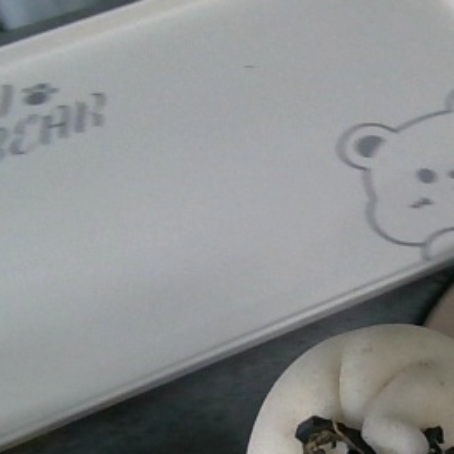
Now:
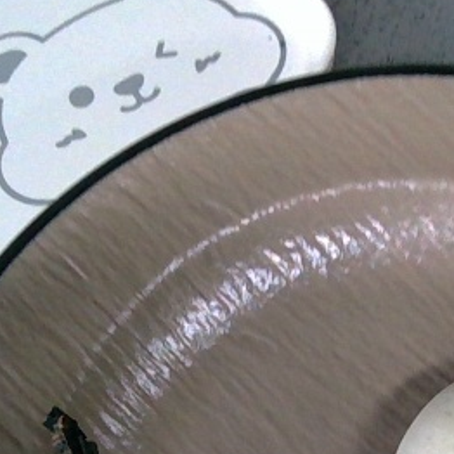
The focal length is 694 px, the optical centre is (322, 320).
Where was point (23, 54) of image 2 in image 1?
[380, 139]
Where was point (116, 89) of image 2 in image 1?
[451, 174]
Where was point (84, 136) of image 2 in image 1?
[430, 203]
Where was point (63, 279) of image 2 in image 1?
out of view
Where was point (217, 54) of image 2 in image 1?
out of view
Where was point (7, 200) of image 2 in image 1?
[379, 237]
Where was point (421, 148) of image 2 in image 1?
out of view
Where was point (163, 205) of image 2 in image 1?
out of view
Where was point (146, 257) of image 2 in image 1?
out of view
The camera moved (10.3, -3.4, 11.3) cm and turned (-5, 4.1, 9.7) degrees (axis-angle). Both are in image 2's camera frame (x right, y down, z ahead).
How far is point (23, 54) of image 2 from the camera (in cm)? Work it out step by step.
Match in image 1: (380, 139)
Lens distortion: small
Corrected for the turn = (380, 139) rotated by (5, -4.1, -9.7) degrees = (294, 70)
Disparity in x = 294 - 23 = 271 px
Pixels from centre = 294 - 322 = -28 px
Depth = (focal length · move right - pixels from centre · move ahead) / disparity = (694 · 10.3 - (-28) · 11.3) / 271 = (7148.2 - (-316.4)) / 271 = 7464.6 / 271 = 27.5 cm
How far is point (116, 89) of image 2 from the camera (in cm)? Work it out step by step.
Match in image 1: (451, 174)
Lens distortion: small
Corrected for the turn = (451, 174) rotated by (5, -4.1, -9.7) degrees = (371, 95)
Disparity in x = 371 - 116 = 255 px
Pixels from centre = 371 - 322 = 49 px
Depth = (focal length · move right - pixels from centre · move ahead) / disparity = (694 · 10.3 - 49 · 11.3) / 255 = (7148.2 - 553.7) / 255 = 6594.5 / 255 = 25.9 cm
